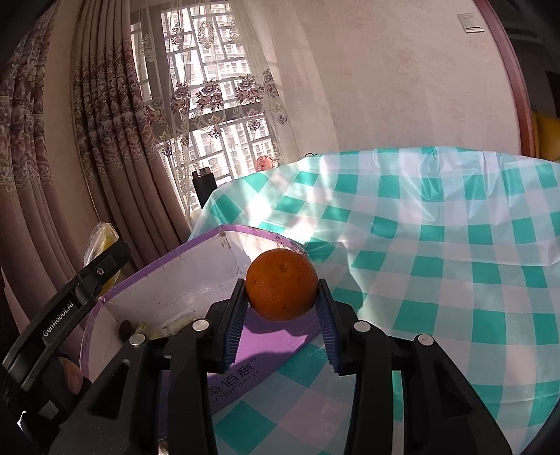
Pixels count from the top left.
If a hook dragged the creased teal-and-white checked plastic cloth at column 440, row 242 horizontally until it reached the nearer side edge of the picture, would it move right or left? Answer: Right.
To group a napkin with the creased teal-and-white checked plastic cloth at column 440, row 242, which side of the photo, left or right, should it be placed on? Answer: Right.
